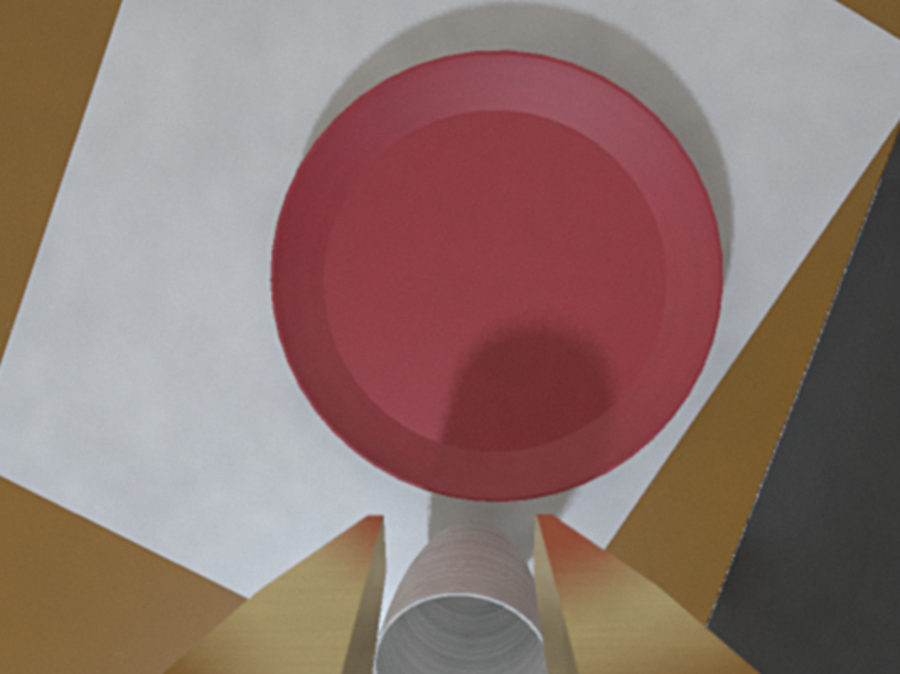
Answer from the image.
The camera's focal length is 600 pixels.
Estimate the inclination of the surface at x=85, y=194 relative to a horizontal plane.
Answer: 0°
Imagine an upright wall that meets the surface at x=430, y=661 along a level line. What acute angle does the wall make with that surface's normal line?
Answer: 82°
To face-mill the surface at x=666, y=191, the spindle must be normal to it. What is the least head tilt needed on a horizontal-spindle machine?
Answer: 59°
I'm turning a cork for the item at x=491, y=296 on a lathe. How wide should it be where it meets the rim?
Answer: 23 centimetres
